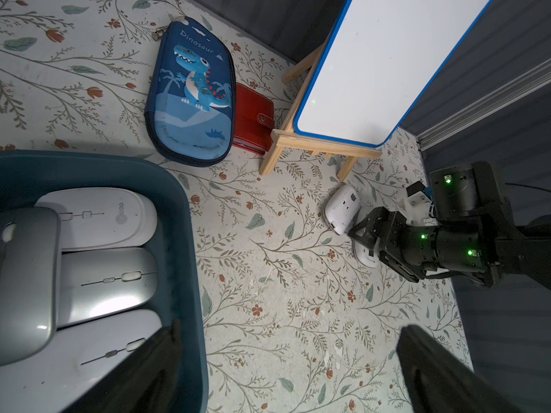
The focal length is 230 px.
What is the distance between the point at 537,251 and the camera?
0.212 meters

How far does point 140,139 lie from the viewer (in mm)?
299

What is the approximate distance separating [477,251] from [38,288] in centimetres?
41.9

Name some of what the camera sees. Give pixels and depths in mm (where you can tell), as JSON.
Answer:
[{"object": "grey mouse", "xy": [6, 282]}, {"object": "box", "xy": [184, 214], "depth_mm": 236}]

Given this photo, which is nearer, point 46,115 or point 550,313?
point 46,115

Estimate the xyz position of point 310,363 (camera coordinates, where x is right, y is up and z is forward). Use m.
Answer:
(0.050, -0.204, 0.320)

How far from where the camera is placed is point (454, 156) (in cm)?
69.3

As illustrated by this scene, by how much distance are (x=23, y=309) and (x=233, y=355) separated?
0.191m

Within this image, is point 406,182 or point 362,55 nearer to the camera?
point 362,55

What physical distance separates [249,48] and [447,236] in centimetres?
45.3

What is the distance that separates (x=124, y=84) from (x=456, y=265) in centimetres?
47.9

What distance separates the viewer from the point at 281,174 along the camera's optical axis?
0.396m

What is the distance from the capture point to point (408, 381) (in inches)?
3.41

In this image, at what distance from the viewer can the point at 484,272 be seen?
10.33 inches

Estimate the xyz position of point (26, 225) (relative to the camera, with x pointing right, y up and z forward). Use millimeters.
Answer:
(-195, -14, 191)

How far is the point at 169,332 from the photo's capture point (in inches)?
3.65

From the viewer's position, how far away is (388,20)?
0.256 metres

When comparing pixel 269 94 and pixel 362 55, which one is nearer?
pixel 362 55
